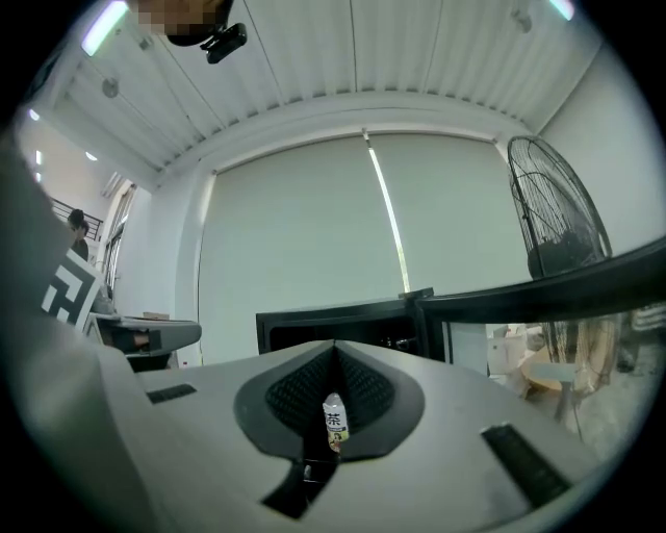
Which of the point at (379, 155) and the point at (393, 274) is the camera farther from?
Answer:
I think the point at (379, 155).
Is the point at (230, 228) nearer to the camera than the point at (454, 262), or the other way round?
Answer:
Should be the point at (454, 262).
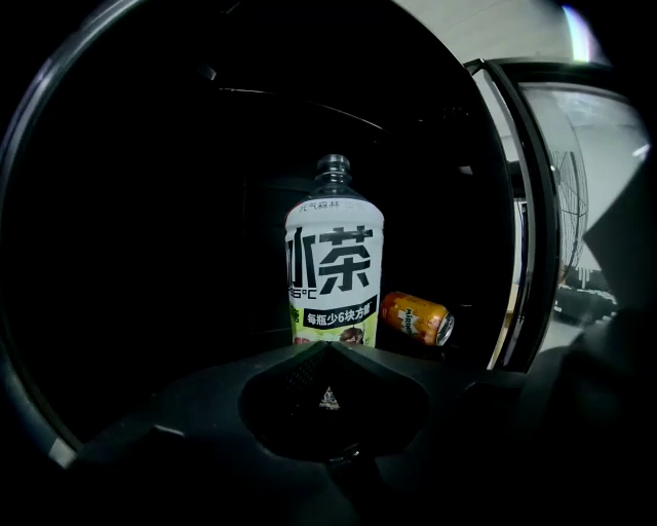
Which of the point at (396, 320) and the point at (324, 237) is the camera farther from?
Answer:
I think the point at (396, 320).
Is the point at (412, 335) nearer to the camera than the point at (369, 222), or the other way round?
Answer:
Should be the point at (369, 222).
